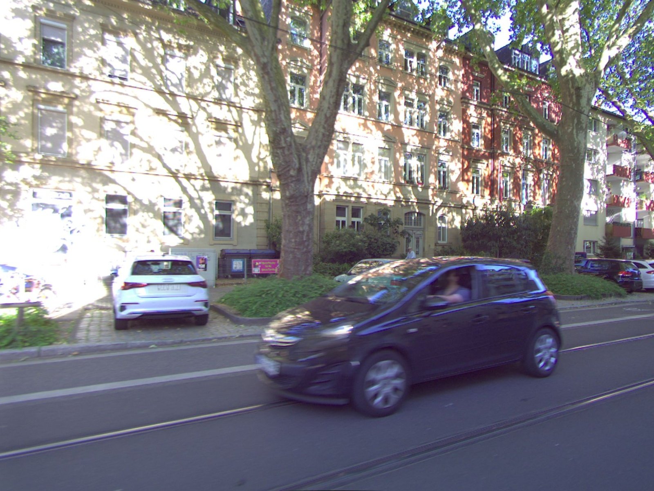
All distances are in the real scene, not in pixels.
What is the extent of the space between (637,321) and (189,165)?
1848cm

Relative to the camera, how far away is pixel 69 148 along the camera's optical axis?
57.8 feet

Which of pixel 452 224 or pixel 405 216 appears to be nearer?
pixel 405 216

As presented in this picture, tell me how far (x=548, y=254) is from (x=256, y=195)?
14.1m

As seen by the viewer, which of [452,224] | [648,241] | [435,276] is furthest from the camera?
[648,241]

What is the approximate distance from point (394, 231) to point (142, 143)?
14.2 m

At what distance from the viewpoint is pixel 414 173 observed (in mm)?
26030

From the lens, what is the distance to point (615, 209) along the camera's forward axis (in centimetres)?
3959

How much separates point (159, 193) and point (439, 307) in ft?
58.4

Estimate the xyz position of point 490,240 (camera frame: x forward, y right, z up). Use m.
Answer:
(26.36, 10.83, 0.32)

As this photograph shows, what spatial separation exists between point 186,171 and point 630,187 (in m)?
43.5

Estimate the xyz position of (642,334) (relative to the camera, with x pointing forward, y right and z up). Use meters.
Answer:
(7.38, 5.90, -1.61)

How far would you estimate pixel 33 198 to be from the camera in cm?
1754

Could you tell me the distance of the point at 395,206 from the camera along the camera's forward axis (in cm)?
2523

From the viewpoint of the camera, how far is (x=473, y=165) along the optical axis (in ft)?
99.6

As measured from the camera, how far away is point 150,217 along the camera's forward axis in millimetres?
19089

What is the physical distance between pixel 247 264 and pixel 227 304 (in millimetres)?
11542

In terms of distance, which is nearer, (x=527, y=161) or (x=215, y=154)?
(x=215, y=154)

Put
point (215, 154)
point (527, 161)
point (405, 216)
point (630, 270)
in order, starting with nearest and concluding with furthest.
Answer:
point (630, 270) → point (215, 154) → point (405, 216) → point (527, 161)

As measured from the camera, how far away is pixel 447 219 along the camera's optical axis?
28.3 meters

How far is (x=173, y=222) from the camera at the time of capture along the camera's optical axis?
19.7 metres

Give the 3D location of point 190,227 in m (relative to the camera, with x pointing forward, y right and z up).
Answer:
(19.99, -6.70, 0.83)
